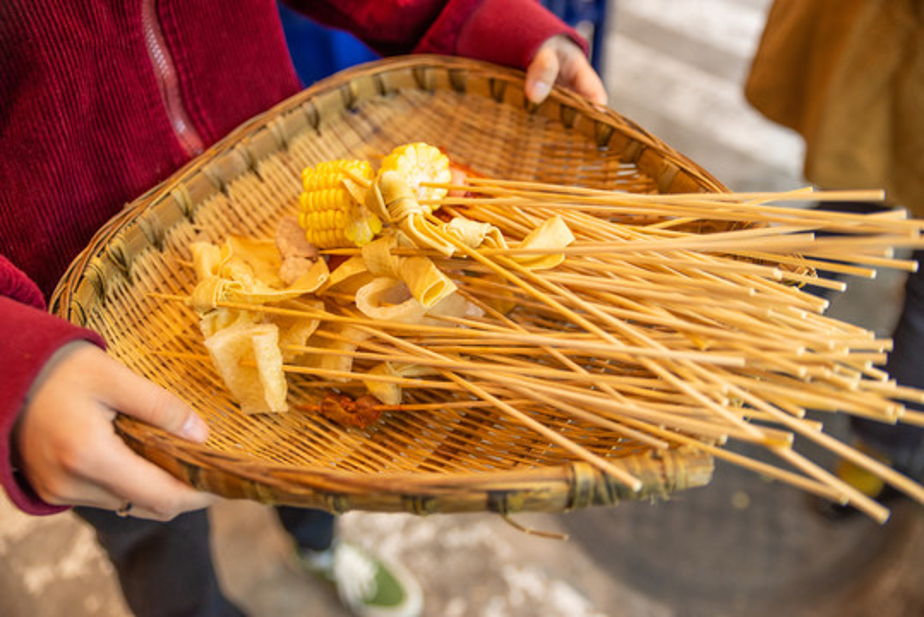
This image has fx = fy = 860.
For a 3 cm opening, is the corn cob near 336,204 narrow enough? (Y/N)
N

distance camera the corn cob near 336,204
No need to be exact.
50 cm

